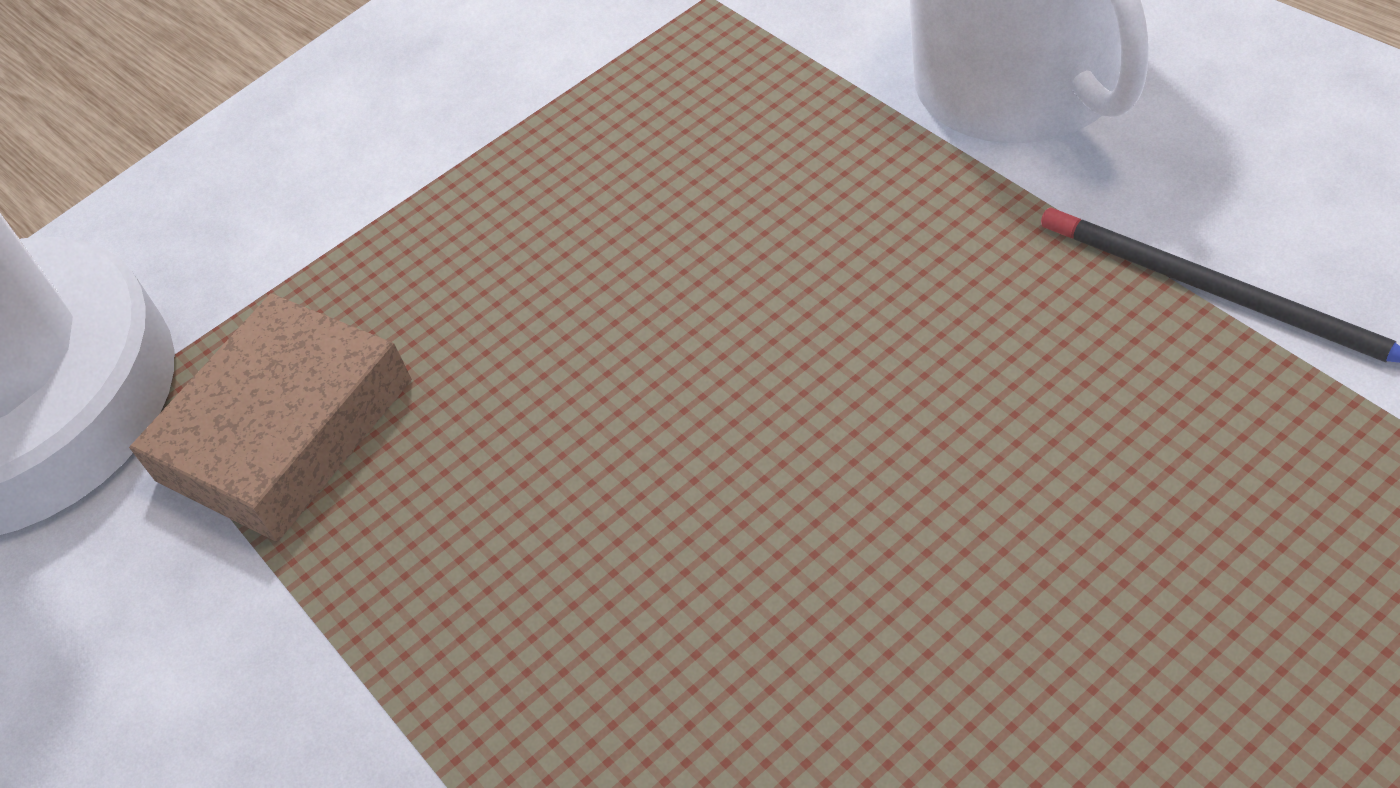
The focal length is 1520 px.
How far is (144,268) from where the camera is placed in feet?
2.195

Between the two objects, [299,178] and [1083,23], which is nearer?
[1083,23]

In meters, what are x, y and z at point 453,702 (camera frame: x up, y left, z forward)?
(-0.104, 0.083, 0.512)

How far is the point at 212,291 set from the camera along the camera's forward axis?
2.144 ft

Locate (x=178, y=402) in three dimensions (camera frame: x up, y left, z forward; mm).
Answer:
(-3, 200, 583)

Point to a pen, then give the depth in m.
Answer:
(1224, 286), 0.559 m

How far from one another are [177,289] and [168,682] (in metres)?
0.195

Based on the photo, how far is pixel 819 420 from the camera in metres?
0.560

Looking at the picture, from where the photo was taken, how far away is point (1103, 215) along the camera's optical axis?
23.62 inches

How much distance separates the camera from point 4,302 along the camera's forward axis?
55.9 cm

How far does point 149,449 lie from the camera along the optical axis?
0.570 meters

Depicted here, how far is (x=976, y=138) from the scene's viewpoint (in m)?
0.637

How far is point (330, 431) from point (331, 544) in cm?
4.2

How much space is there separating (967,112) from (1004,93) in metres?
0.021

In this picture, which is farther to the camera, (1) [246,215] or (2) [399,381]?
(1) [246,215]

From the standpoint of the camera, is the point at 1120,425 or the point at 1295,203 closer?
the point at 1120,425

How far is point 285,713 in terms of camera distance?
520 mm

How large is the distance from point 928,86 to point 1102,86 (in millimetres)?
73
